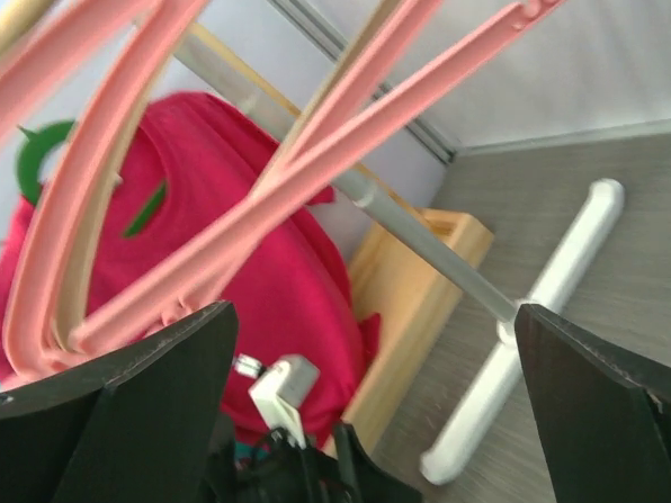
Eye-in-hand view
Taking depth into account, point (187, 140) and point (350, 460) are 42 centimetres apart.
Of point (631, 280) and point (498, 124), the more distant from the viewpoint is point (498, 124).
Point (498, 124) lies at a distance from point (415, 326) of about 35 centimetres.
